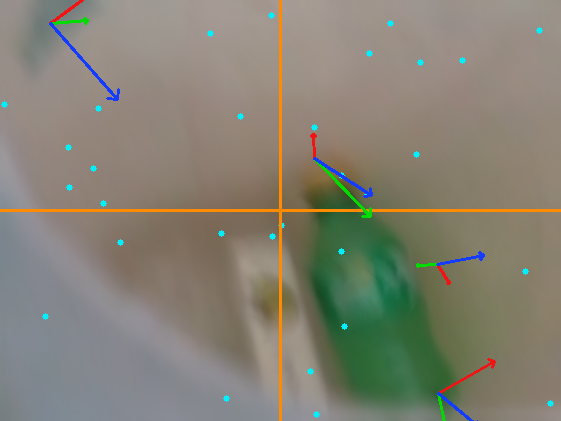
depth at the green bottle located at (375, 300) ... 41.3 centimetres
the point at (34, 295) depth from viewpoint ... 18.3 centimetres
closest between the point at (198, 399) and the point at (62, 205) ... the point at (198, 399)
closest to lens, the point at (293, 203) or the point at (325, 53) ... the point at (325, 53)
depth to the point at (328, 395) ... 42.7 centimetres
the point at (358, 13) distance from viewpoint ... 37.7 centimetres
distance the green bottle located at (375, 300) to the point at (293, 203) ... 9.3 centimetres
